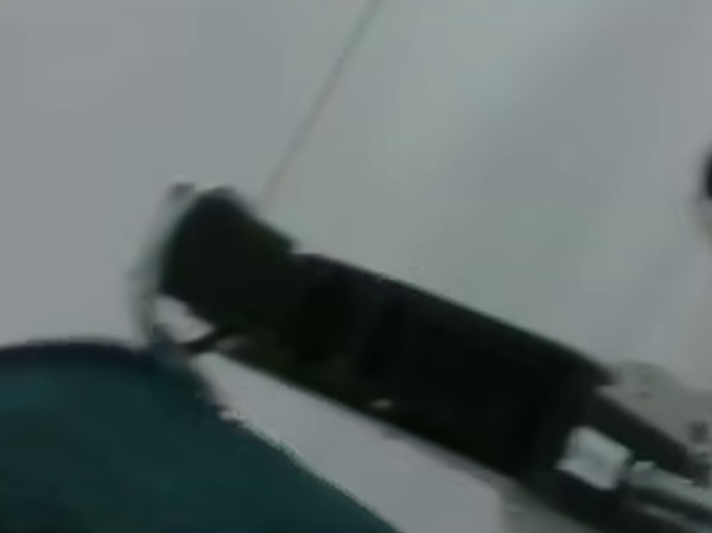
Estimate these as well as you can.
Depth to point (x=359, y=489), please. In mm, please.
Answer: 1021
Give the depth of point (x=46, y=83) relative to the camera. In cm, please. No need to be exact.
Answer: 62
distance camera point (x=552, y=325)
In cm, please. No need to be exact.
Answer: 116
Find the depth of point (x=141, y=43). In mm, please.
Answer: 659
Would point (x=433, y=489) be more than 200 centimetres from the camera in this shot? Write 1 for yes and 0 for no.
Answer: 0
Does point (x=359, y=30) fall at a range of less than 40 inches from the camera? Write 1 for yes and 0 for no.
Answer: 1
